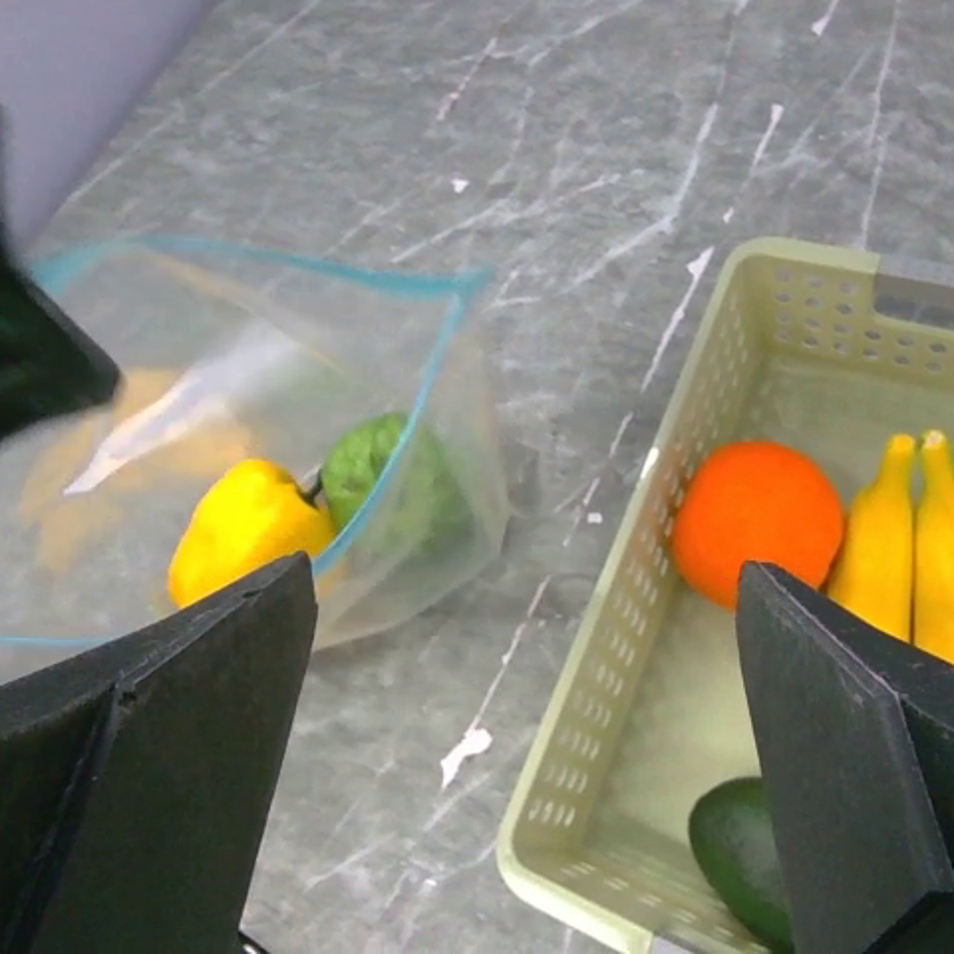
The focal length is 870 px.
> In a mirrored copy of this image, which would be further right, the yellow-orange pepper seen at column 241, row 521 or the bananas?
the yellow-orange pepper
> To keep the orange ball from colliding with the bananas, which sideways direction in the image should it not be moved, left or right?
right
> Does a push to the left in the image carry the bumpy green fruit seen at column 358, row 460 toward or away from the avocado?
away from
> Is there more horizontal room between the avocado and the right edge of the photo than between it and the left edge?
no
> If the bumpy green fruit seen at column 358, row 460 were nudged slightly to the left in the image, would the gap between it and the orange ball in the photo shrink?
no
